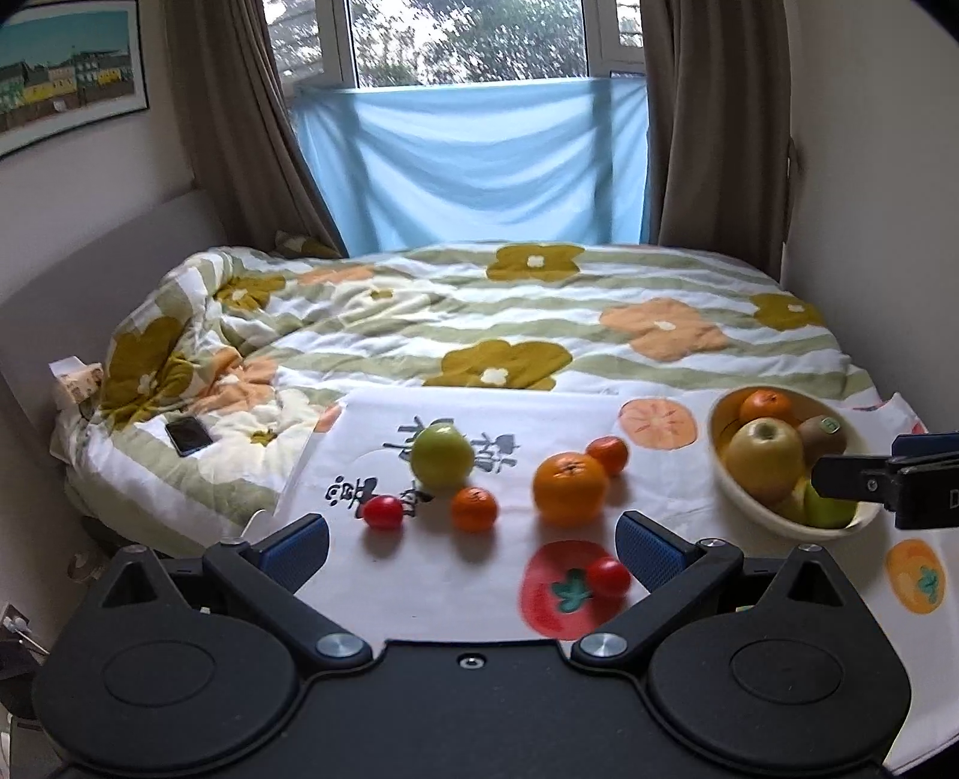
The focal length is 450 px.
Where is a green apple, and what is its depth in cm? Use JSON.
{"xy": [441, 455], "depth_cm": 36.5}
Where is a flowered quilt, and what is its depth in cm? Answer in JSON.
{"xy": [251, 342], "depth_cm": 103.0}
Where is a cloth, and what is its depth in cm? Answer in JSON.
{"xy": [694, 212], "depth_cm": 129.3}
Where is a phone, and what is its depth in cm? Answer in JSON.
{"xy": [187, 434], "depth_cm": 78.5}
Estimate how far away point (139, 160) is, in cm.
103.6
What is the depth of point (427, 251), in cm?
133.5
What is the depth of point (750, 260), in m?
1.33
